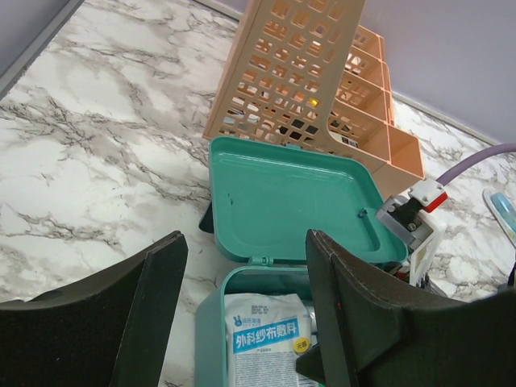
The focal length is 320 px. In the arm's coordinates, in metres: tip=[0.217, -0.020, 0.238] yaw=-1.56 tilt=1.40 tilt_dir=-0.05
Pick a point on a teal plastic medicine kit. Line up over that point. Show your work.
Teal plastic medicine kit: at (275, 193)
Where the gripper would land: (177, 314)
Gap right in the image ≈ 0.084 m
Gap up in the image ≈ 0.124 m
Image right, in the arm's axes = (cos(yaw), sin(yaw)) = (cos(-1.56), sin(-1.56)) = (0.011, -1.000)
Image up, in the arm's axes = (-sin(yaw), cos(yaw)) = (1.000, 0.011)
Move = gap right * image right + gap up * image up = 0.084 * (0.011, -1.000) + 0.124 * (1.000, 0.011) = (0.125, -0.083) m
New position = tip + move = (0.217, -0.020) + (0.125, -0.083) = (0.342, -0.103) m
Distance to move = sqrt(0.125^2 + (-0.083)^2) = 0.150 m
Lined up before the move (within 0.02 m)? 0.150 >= 0.02, so no
